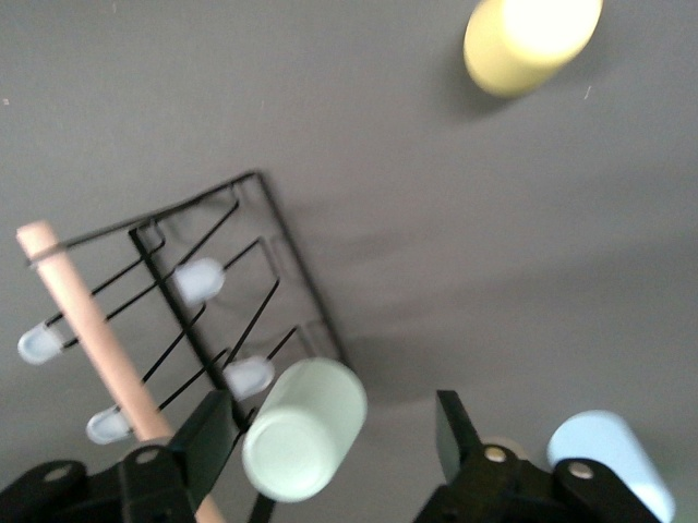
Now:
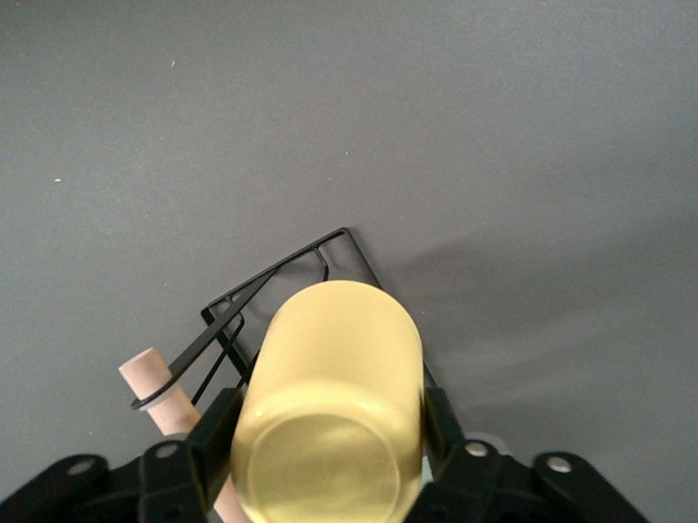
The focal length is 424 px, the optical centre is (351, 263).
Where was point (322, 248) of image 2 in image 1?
[235, 186]
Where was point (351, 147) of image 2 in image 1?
[266, 98]
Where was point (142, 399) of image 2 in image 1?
[31, 258]
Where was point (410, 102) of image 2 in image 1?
[318, 64]
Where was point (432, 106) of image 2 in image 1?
[336, 69]
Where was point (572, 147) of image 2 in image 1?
[452, 117]
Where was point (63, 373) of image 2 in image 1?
[6, 277]
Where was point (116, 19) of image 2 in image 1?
out of view
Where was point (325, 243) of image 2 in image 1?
[239, 182]
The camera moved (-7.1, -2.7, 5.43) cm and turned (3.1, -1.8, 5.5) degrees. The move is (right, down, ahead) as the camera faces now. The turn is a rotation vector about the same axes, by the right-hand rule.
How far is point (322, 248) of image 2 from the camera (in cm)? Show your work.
Same point in image 1: (235, 186)
Lens distortion: small
Without the rotation = (235, 186) rotated by (-3.1, 1.8, -5.5) degrees = (244, 221)
Shift in x = 244 − 322 = -78 px
Pixels from centre = 244 − 351 = -107 px
Depth = (focal length × move right − pixels from centre × move ahead) ÷ shift = (424 × (-7.1) − (-107) × 5.43) ÷ (-78) = (-3010.4 − (-581.01)) ÷ (-78) = -2429.39 ÷ (-78) = 31.1 cm
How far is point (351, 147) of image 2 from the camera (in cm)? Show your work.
Same point in image 1: (266, 98)
Lens distortion: small
Without the rotation = (266, 98) rotated by (-3.1, 1.8, -5.5) degrees = (267, 133)
Shift in x = 267 − 351 = -84 px
Pixels from centre = 267 − 351 = -84 px
Depth = (focal length × move right − pixels from centre × move ahead) ÷ shift = (424 × (-7.1) − (-84) × 5.43) ÷ (-84) = (-3010.4 − (-456.12)) ÷ (-84) = -2554.28 ÷ (-84) = 30.4 cm
